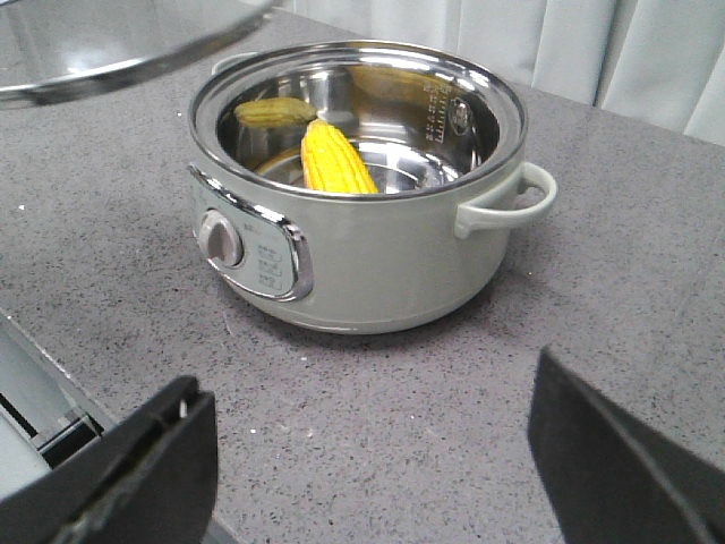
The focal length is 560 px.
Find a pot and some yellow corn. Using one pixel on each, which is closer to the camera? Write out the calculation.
Pot: pixel (364, 261), depth ≈ 34.0 cm
Yellow corn: pixel (335, 159), depth ≈ 42.4 cm
Depths: 34.0 < 42.4
Closer: pot
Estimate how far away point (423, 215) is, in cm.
32.7
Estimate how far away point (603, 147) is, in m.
0.63
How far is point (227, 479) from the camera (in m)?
0.33
